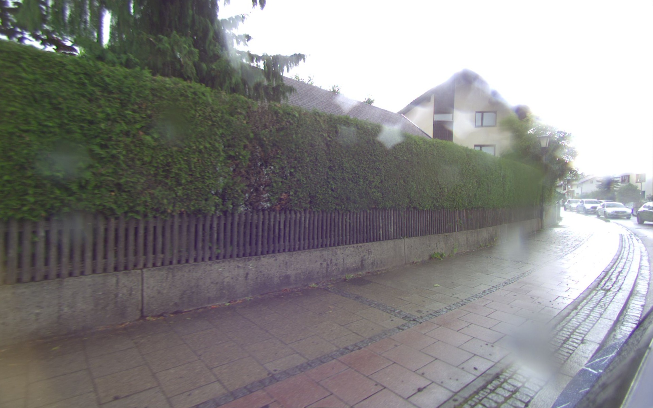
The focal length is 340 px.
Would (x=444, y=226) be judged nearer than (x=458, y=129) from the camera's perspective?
Yes

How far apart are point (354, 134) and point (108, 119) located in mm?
3560

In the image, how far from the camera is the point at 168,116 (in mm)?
3620

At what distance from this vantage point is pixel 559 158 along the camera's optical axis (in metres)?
16.5

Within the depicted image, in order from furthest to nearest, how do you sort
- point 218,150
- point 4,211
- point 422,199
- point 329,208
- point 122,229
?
point 422,199
point 329,208
point 218,150
point 122,229
point 4,211

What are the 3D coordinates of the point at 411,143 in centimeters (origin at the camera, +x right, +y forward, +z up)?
(178, 673, 109)

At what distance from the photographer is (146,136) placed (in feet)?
11.3

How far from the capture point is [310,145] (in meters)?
5.05

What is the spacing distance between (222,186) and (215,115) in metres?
0.81

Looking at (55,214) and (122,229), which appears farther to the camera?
(122,229)

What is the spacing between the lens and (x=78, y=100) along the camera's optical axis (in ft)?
10.2

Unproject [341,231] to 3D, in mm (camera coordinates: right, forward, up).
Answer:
(333, 5664, -498)

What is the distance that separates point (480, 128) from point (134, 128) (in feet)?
104

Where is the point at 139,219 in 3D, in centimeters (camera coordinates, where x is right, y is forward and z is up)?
(-193, 355, -19)

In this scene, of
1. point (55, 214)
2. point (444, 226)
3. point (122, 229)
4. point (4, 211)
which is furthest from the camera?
point (444, 226)

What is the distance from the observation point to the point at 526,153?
1615cm

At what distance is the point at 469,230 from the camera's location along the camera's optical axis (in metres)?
8.74

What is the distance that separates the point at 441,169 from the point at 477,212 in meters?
2.47

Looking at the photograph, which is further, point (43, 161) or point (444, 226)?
point (444, 226)

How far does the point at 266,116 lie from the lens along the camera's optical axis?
14.9 ft

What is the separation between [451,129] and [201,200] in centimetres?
3077

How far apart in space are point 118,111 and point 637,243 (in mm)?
14515

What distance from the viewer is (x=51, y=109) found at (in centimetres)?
302
